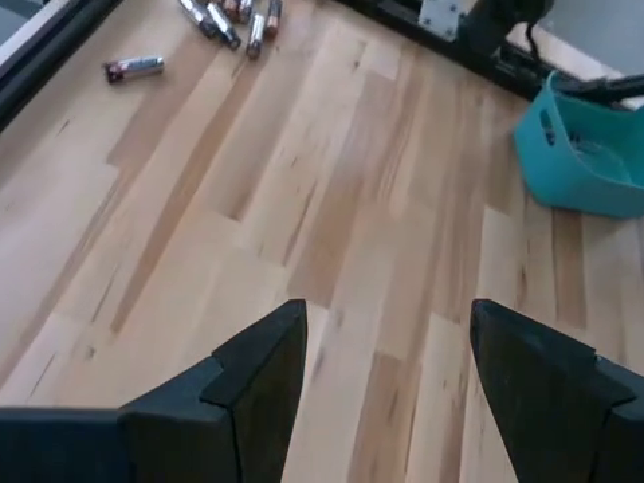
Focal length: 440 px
My fingers vs the Duracell battery at pixel (x=259, y=20): how far apart, left to right? A rough figure will do. Reply in plain English.
The left/right displacement of the Duracell battery at pixel (x=259, y=20) relative to the tool tip is 111 mm to the left.

find the forward offset of the Duracell battery at pixel (x=259, y=20) from the fingertips along the gripper's pointing direction
A rough figure will do. Reply in plain English.
In the pointing direction, the distance still to close between the jaws and the Duracell battery at pixel (x=259, y=20) is 403 mm.

In the end effector's frame, where vertically is the Duracell battery at pixel (x=259, y=20) compared with the gripper's line of pointing? A rough figure will do. Reply in plain English.
The vertical component of the Duracell battery at pixel (x=259, y=20)'s offset from the gripper axis, in the wrist image, is 121 mm up.

